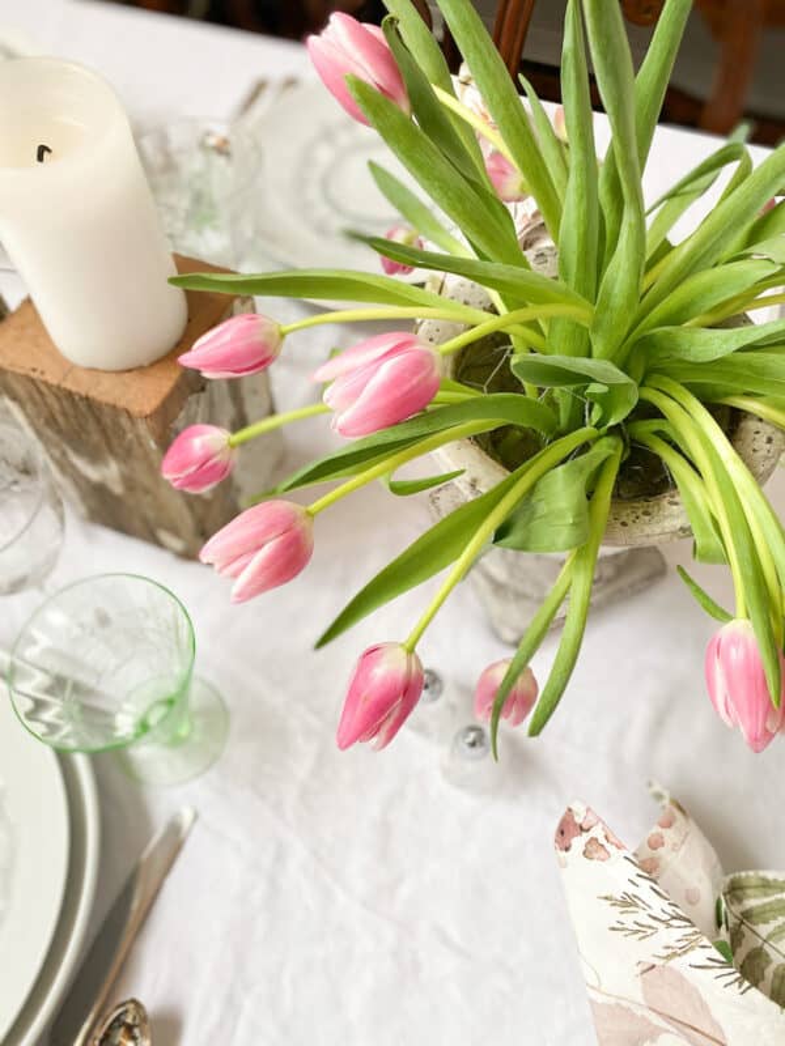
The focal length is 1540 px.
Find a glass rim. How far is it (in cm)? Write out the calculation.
Location: (47, 603)
Endpoints: (20, 722), (179, 598)
Apparent size = √((179 - 20)² + (722 - 598)²) = 202 px
Real size ≈ 10.2 cm
Distance = focal length · real size / apparent size = 1540 · 10.2 / 202 = 77.8 cm
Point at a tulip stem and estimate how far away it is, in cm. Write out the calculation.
Location: (497, 521)
Endpoints: (406, 646), (586, 426)
Apparent size = √((586 - 406)² + (646 - 426)²) = 284 px
Real size ≈ 12.2 cm
Distance = focal length · real size / apparent size = 1540 · 12.2 / 284 = 66.2 cm
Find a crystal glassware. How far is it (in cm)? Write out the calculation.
Location: (118, 679)
Endpoints: (37, 611), (215, 760)
Apparent size = √((215 - 37)² + (760 - 611)²) = 232 px
Real size ≈ 12.4 cm
Distance = focal length · real size / apparent size = 1540 · 12.4 / 232 = 82.3 cm
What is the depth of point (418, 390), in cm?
59.9
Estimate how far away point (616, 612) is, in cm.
85.4
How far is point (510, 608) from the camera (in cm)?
81.6
